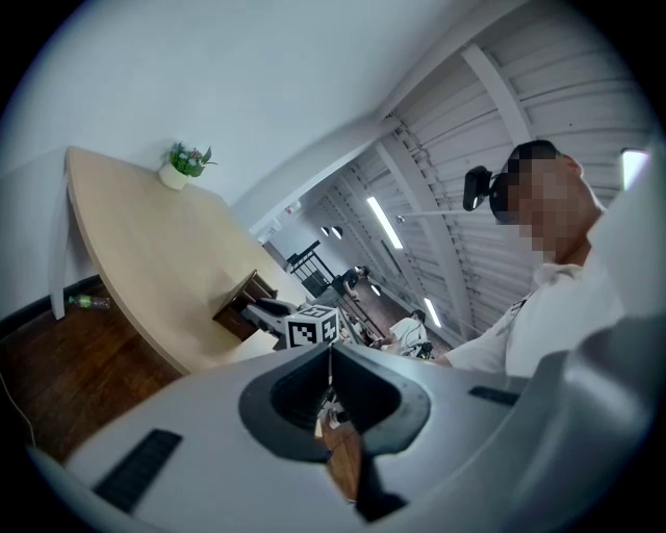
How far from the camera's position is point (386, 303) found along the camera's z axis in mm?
4064

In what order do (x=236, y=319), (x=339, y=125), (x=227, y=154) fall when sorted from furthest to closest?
1. (x=339, y=125)
2. (x=227, y=154)
3. (x=236, y=319)

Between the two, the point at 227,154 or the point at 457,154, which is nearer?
the point at 227,154

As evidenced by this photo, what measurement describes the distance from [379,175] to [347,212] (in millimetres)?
1755

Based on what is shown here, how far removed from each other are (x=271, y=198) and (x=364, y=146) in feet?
4.090

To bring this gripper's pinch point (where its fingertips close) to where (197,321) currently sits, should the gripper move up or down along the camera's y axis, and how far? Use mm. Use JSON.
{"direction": "down", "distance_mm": 66}

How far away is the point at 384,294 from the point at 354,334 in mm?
2769

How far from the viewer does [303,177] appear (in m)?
1.424

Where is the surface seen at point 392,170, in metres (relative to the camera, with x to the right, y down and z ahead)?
(0.809, -1.303, 1.854)

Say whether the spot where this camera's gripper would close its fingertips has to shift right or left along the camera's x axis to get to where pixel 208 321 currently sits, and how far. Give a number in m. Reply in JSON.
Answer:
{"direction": "left", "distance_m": 0.297}

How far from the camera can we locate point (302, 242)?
4.534 m

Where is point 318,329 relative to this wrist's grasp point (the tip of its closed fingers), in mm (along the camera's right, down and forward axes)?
(-31, 50, 135)

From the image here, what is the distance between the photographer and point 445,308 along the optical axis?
3.349m

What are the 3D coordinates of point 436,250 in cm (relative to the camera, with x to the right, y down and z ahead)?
(167.1, -25.9, 226.2)

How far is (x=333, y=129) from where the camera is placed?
3.957 feet

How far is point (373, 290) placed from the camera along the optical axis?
4.198 m

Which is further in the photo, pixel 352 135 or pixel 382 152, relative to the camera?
pixel 382 152

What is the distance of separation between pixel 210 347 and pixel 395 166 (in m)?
2.363

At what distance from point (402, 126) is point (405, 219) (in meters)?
1.734

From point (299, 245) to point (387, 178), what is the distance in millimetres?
2979

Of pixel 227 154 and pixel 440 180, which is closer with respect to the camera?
pixel 227 154

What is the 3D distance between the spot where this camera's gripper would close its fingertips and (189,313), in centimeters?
35.7

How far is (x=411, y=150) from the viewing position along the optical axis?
67.05 inches

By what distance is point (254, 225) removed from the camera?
145.4cm

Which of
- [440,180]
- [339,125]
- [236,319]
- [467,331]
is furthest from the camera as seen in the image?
[467,331]

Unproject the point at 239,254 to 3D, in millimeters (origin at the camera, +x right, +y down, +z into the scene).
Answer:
(-447, -57, 688)

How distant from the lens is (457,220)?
73.55 inches
